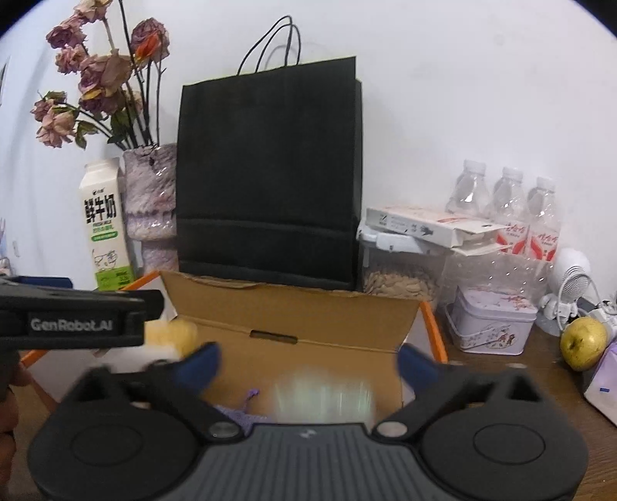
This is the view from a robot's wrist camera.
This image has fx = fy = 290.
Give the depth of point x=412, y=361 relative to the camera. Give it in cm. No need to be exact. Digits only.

11

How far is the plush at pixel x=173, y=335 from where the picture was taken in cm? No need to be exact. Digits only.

24

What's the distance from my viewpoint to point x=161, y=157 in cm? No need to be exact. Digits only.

35

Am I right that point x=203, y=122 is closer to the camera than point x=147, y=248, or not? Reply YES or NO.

YES

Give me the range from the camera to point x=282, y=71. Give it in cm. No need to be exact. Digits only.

27

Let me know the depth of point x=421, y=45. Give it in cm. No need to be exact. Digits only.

30

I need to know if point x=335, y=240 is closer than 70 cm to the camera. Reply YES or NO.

YES

